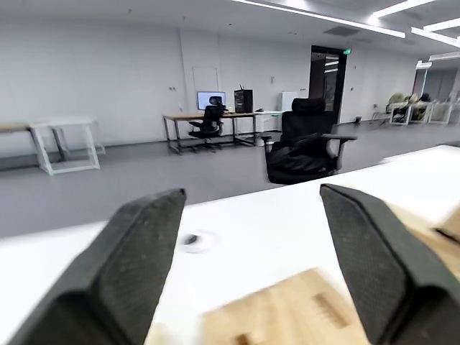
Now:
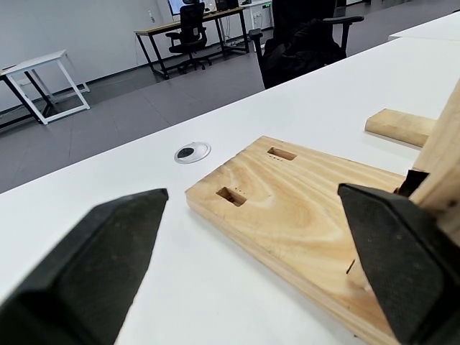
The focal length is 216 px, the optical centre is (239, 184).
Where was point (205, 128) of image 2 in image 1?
[214, 216]
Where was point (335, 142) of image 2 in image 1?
hidden
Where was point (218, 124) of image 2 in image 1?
[227, 215]
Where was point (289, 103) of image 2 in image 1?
[296, 205]
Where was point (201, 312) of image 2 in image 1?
out of view
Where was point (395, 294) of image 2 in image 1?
on the gripper
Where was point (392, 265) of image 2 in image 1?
on the gripper
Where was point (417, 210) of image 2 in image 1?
on the gripper
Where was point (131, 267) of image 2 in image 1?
on the gripper
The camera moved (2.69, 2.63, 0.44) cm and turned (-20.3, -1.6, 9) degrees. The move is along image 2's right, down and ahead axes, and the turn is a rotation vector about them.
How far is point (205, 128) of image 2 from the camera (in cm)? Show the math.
Same point in image 1: (214, 216)
Lens distortion: small
With the camera's turn undone = (214, 216) rotated by (20.3, 1.6, -9) degrees = (219, 142)
Parallax in x = 219 − 205 = 14 px
Pixels from centre = 219 − 239 = -20 px
Depth = (focal length × move right − pixels from centre × move ahead) ÷ parallax = (216 × 2.69 − (-20) × 0.44) ÷ 14 = (581.04 − (-8.8)) ÷ 14 = 589.84 ÷ 14 = 42.1 cm
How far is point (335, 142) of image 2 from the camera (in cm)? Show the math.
Same point in image 1: hidden, so can't triangulate
Depth ≈ 32.3 cm
